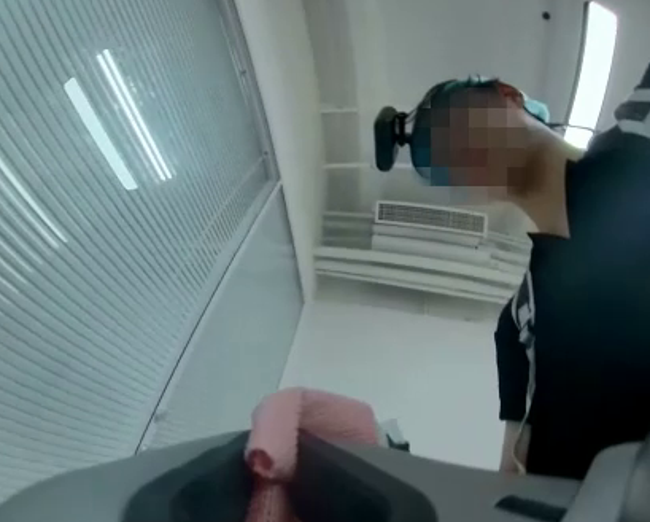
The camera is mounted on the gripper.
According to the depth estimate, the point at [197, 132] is 62.3 cm from the camera.
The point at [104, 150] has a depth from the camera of 34.1 cm.
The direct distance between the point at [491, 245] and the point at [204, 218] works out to 209.9 cm.
